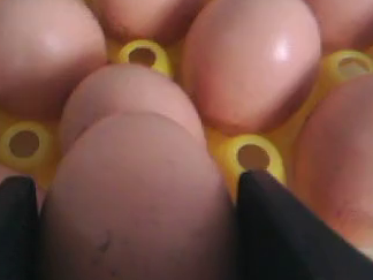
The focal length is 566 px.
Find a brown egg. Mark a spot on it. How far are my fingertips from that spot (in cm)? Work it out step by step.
Where the fingertips would meet: at (135, 219), depth ≈ 12.0 cm
Brown egg: at (137, 209), depth ≈ 9.5 cm
Ahead = object depth - fingertip depth = 9.5 - 12.0 = -2.5 cm
Right of the fingertips ≈ 0.0 cm
Down from the fingertips ≈ -0.9 cm
Straight-line distance = √(ahead² + right² + down²) = √((-2.5)² + 0.0² + (-0.9)²) = 2.7 cm
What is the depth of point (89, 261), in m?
0.094
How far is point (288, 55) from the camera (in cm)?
16.3
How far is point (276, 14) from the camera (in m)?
0.164
